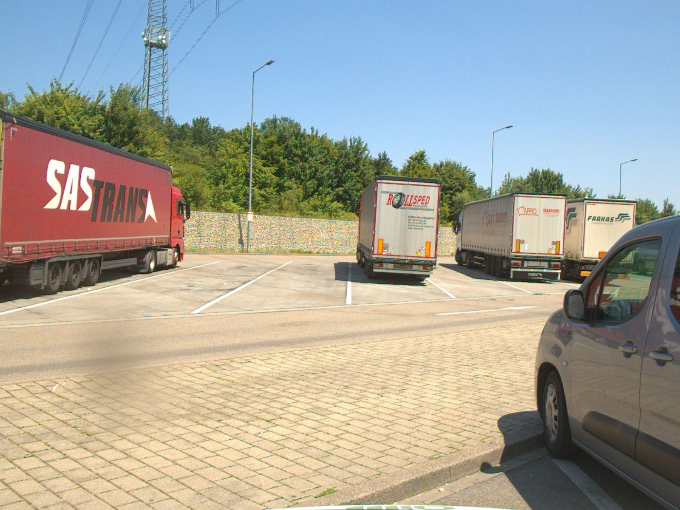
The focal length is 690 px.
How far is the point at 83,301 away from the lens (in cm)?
1684

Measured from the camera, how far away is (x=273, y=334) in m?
11.7

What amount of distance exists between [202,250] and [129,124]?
9.10m

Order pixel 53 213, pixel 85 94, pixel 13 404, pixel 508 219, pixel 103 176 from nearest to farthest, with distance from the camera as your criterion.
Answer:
pixel 13 404
pixel 53 213
pixel 103 176
pixel 508 219
pixel 85 94

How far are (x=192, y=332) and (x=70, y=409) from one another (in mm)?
6291

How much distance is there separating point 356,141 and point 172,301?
46068 mm

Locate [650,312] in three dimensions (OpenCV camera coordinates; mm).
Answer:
(1764, 312, 3836)

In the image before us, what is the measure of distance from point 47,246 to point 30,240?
99 centimetres

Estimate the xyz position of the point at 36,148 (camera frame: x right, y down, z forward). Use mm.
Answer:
(-7113, -2394, 16340)

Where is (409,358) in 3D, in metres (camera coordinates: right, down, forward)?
(0.89, 1.27, 8.78)

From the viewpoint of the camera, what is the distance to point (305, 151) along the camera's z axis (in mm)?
56885

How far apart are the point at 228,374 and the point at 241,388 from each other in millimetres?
722

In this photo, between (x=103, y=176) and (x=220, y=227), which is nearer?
(x=103, y=176)

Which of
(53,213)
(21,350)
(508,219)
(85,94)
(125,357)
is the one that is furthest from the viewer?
(85,94)

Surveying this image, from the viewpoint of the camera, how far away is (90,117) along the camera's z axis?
1744 inches

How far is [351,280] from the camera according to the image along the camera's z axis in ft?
90.2

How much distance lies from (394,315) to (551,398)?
33.0 feet

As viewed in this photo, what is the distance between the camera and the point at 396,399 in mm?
6423

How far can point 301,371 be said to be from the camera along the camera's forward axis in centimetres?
766

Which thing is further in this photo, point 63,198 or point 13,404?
point 63,198

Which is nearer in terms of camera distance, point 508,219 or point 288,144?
point 508,219

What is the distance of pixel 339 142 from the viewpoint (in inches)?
2484

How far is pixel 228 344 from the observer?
1041 centimetres
